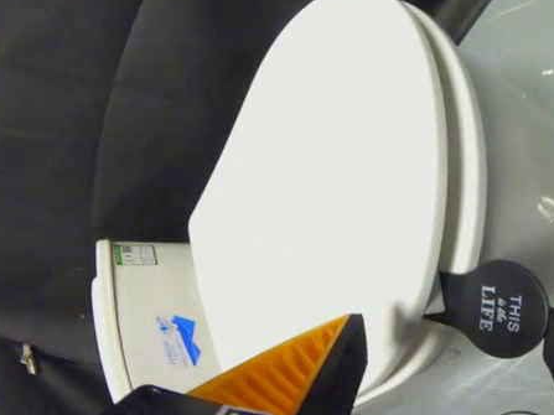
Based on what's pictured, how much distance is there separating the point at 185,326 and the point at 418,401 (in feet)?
1.22

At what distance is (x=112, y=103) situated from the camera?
636 millimetres

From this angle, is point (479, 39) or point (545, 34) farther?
point (479, 39)

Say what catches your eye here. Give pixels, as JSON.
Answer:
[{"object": "toilet lid", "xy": [330, 175]}]

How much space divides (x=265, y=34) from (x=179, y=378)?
572 millimetres

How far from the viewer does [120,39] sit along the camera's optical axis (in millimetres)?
556

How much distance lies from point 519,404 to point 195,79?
0.72 meters

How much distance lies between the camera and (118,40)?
0.56 m

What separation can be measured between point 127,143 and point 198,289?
32.8 centimetres

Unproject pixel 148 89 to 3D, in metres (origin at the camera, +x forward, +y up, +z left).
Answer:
(0.633, 0.203, 0.230)

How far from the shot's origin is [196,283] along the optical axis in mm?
563

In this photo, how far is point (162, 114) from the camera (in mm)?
675

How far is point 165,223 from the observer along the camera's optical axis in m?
0.87

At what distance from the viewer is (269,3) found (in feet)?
1.84

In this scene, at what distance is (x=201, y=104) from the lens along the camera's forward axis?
0.68m

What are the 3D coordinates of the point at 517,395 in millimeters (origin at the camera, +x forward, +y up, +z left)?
(400, -291, -264)
